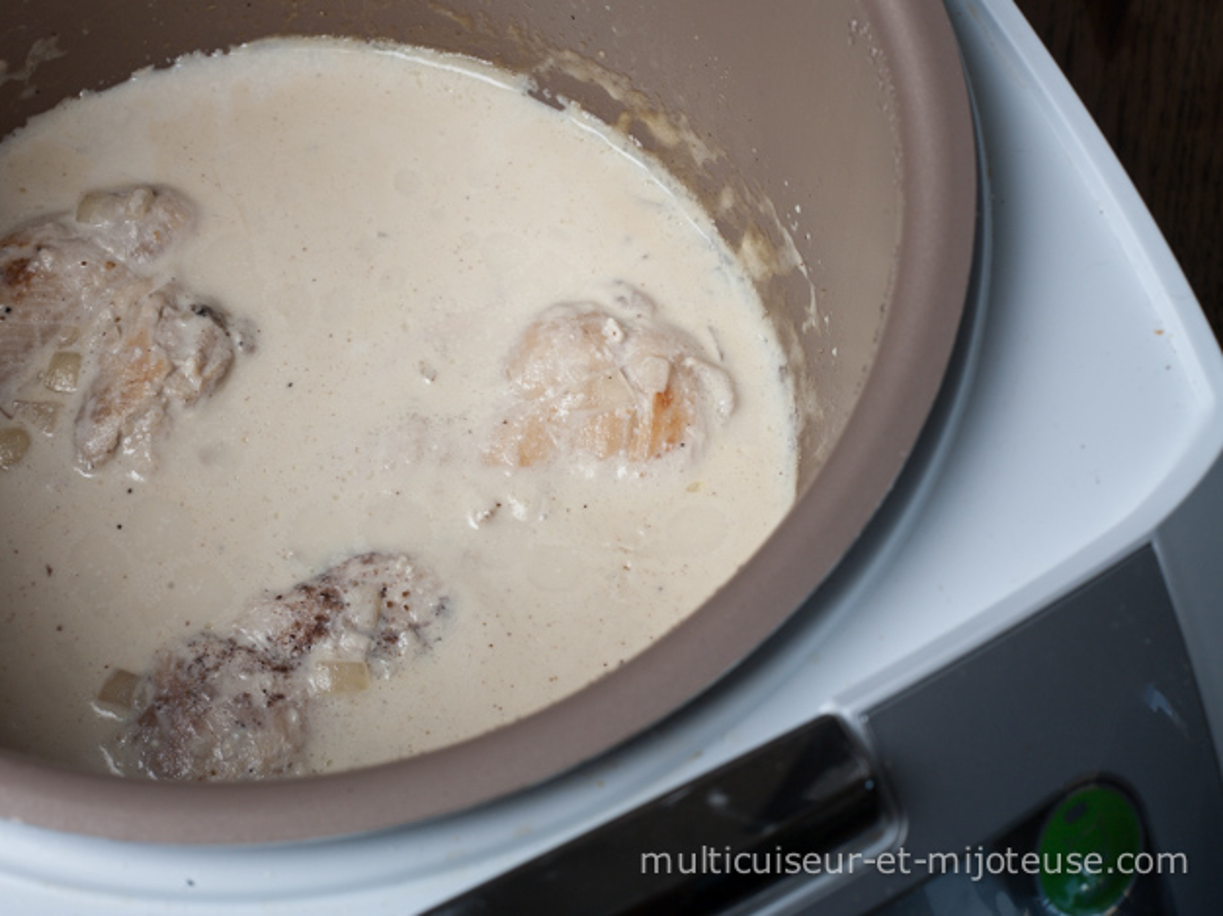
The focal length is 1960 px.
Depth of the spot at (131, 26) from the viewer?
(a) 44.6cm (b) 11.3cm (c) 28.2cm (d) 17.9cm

(a)

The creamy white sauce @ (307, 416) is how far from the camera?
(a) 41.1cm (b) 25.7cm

(a)

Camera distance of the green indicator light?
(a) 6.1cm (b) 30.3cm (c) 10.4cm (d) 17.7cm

(b)

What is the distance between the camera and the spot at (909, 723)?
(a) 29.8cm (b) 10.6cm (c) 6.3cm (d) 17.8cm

(a)

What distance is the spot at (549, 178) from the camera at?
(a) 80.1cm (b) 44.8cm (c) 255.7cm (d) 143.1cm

(b)

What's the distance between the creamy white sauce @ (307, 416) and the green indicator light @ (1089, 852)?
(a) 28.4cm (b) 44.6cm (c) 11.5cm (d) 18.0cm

(d)

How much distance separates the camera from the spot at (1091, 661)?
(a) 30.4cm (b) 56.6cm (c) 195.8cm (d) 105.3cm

(a)

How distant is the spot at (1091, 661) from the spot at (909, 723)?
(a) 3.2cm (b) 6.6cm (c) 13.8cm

(a)

